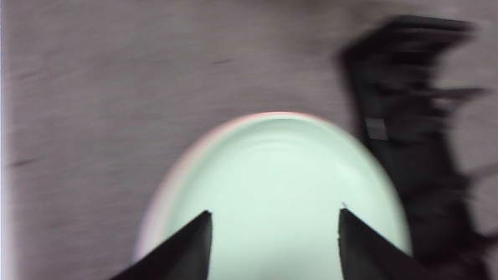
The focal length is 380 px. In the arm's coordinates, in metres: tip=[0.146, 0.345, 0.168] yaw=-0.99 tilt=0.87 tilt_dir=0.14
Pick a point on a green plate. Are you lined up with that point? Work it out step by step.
Green plate: pixel (277, 184)
Going straight down, the gripper lands at: (167, 256)
Gap right in the image ≈ 0.075 m
Gap up in the image ≈ 0.056 m
Image right, in the arm's axes = (cos(yaw), sin(yaw)) = (cos(-0.99), sin(-0.99)) = (0.549, -0.836)
Image up, in the arm's axes = (-sin(yaw), cos(yaw)) = (0.836, 0.549)
Move = gap right × image right + gap up × image up = 0.075 × (0.549, -0.836) + 0.056 × (0.836, 0.549) = (0.088, -0.032) m
New position = tip + move = (0.146, 0.345) + (0.088, -0.032) = (0.234, 0.313) m
Length of the move = √(0.088² + (-0.032)²) = 0.094 m
Lined up (within 0.02 m)? 0.094 ≥ 0.02, so no
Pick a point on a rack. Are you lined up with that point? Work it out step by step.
Rack: pixel (419, 150)
Going straight down, the gripper lands at: (167, 256)
Gap right in the image ≈ 0.240 m
Gap up in the image ≈ 0.113 m
Image right, in the arm's axes = (cos(yaw), sin(yaw)) = (cos(-0.99), sin(-0.99)) = (0.549, -0.836)
Image up, in the arm's axes = (-sin(yaw), cos(yaw)) = (0.836, 0.549)
Move = gap right × image right + gap up × image up = 0.240 × (0.549, -0.836) + 0.113 × (0.836, 0.549) = (0.226, -0.139) m
New position = tip + move = (0.146, 0.345) + (0.226, -0.139) = (0.372, 0.206) m
Length of the move = √(0.226² + (-0.139)²) = 0.265 m
Lined up (within 0.02 m)? 0.265 ≥ 0.02, so no
